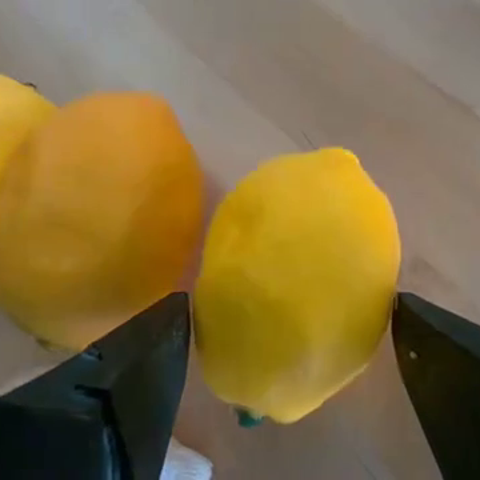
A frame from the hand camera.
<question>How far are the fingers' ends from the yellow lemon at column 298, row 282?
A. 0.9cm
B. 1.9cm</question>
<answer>B. 1.9cm</answer>
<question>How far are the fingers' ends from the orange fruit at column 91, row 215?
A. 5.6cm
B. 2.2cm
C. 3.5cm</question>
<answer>A. 5.6cm</answer>
